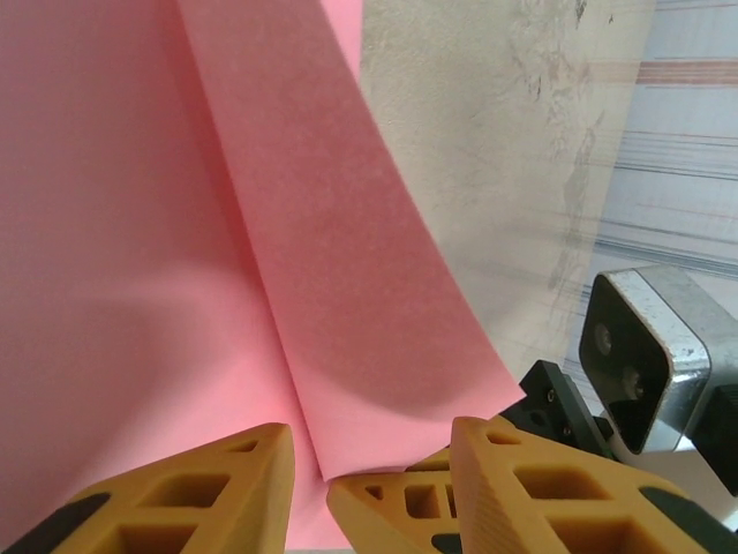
<question>Tell me the distance between the surface at (588, 239) and the surface at (524, 82). (in millimeters)</question>
<answer>358 mm.</answer>
<question>Taking the surface at (171, 44) as the reference, how far behind it is the surface at (588, 239) in depth (millimeters)?</question>
<answer>450 mm.</answer>
<question>Between the surface at (183, 401) and the surface at (20, 27), how far is it (millimeters)?</question>
<answer>75 mm.</answer>
<question>Which of the surface at (20, 27) and the surface at (514, 141) is at the front, depth-wise?</question>
<answer>The surface at (20, 27).</answer>
<question>Which of the two, the surface at (524, 82) or the surface at (183, 401), is further from the camera?</question>
<answer>The surface at (524, 82).</answer>
